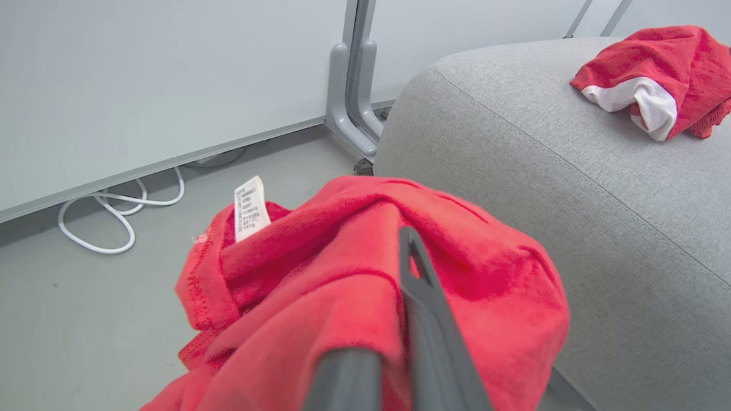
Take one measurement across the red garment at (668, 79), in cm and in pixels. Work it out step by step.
Actual span ≈ 15.3 cm
Opposite edges: (616, 43), (723, 118)
Span in the image = √((723 − 616)² + (118 − 43)²) = 131 px
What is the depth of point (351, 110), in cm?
78.1
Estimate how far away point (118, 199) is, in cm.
55.0
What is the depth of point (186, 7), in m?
0.420
